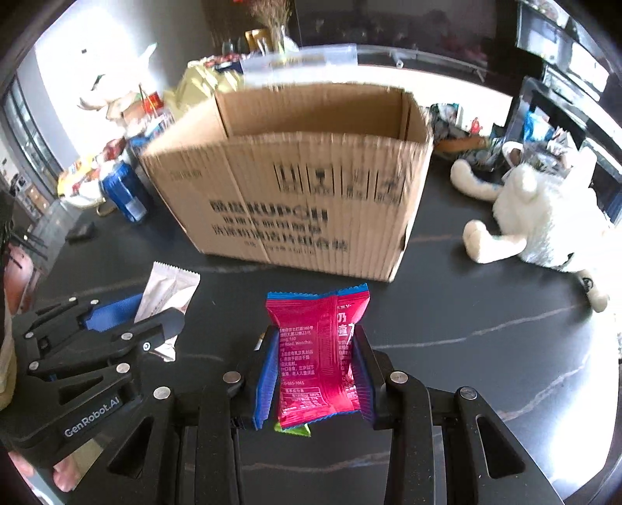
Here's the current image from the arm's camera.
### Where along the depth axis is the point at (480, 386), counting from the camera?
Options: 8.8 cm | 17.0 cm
17.0 cm

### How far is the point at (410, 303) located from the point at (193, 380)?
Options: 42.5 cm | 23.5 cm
23.5 cm

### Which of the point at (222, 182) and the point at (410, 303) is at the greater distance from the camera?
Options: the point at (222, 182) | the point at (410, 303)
the point at (410, 303)

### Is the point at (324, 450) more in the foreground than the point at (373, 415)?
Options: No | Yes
No

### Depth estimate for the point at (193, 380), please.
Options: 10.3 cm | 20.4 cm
20.4 cm

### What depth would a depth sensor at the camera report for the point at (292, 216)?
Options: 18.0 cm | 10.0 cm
18.0 cm

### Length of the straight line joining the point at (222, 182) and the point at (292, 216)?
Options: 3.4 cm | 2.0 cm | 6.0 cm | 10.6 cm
6.0 cm

